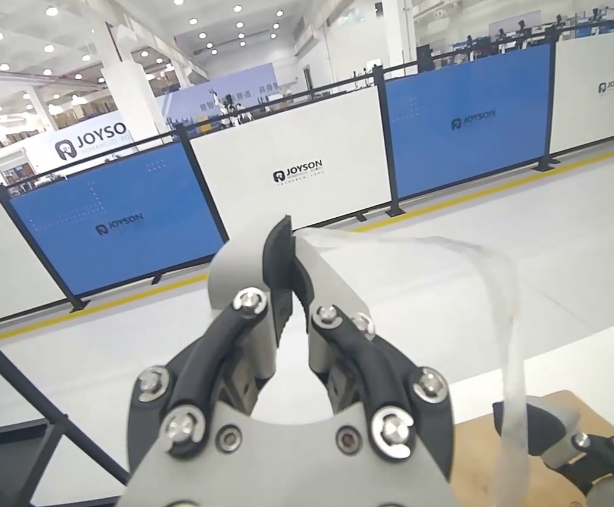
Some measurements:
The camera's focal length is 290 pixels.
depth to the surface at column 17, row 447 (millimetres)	495
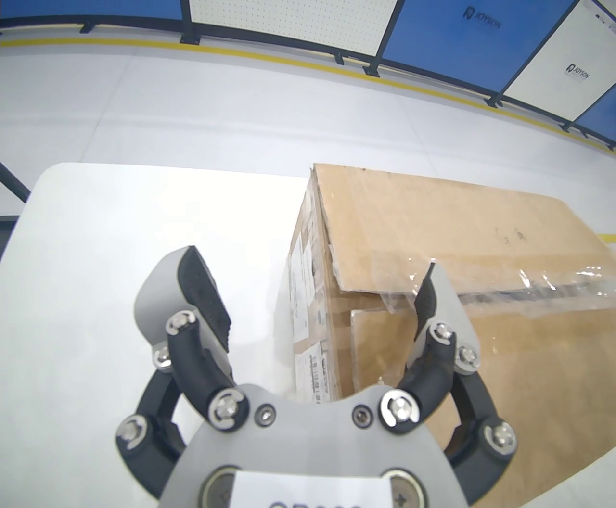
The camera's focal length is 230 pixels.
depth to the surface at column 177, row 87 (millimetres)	1339
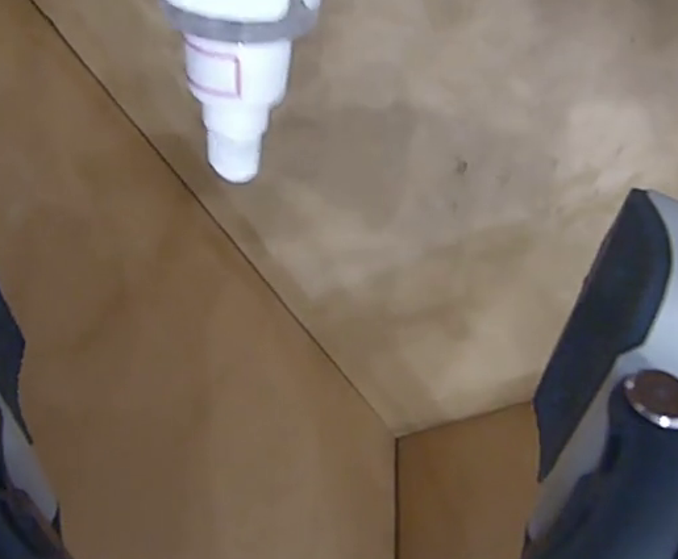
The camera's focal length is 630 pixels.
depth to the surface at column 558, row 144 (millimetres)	206
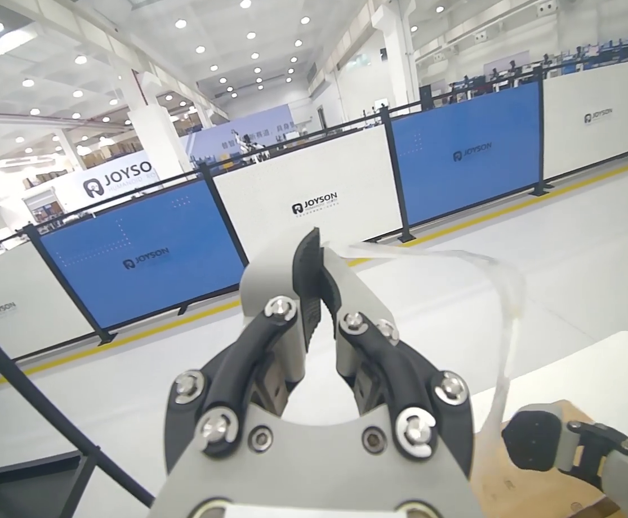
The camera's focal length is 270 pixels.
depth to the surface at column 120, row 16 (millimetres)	3283
